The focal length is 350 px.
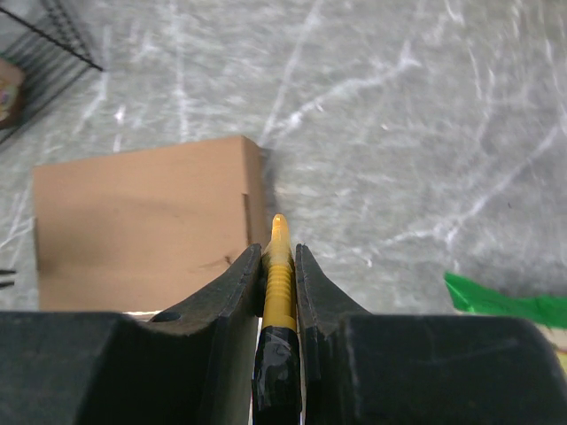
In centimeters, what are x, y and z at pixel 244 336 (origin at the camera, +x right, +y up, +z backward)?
(-1.1, -3.1, -8.6)

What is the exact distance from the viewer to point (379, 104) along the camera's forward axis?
391mm

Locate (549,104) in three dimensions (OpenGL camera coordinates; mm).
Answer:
(270, 110, -358)

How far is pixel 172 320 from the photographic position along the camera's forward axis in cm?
7.0

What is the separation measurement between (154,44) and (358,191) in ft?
1.058

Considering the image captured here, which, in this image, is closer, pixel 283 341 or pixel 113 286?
pixel 283 341

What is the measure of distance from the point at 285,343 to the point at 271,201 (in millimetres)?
328

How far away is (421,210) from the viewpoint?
1.241ft

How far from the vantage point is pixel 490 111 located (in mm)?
368

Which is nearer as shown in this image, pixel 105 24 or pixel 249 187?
pixel 249 187

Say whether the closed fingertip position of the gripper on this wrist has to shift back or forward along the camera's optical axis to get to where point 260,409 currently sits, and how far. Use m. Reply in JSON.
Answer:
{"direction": "back", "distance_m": 0.074}

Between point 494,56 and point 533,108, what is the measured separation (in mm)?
69

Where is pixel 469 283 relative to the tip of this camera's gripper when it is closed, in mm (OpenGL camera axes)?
(170, -49, -169)

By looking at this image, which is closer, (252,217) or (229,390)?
(229,390)

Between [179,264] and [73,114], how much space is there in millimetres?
278

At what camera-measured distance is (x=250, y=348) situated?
98 millimetres

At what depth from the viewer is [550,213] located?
0.354 meters

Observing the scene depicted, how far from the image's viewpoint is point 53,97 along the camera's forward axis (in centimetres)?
47.3

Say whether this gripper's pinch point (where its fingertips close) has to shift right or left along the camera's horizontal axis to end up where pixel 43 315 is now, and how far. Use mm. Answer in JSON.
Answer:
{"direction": "left", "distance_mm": 19}

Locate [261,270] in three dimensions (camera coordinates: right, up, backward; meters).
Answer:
(-0.010, -0.022, -0.128)

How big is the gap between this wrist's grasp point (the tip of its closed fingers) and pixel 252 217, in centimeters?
21.3

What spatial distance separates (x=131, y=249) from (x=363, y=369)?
385 mm

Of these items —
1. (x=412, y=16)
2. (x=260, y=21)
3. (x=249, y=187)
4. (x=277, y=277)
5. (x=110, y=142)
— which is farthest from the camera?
(x=110, y=142)

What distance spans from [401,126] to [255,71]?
0.185 metres

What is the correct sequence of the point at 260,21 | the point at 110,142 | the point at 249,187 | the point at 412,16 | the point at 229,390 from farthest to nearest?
the point at 110,142 → the point at 260,21 → the point at 412,16 → the point at 249,187 → the point at 229,390

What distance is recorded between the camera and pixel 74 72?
46.8 centimetres

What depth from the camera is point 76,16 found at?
472mm
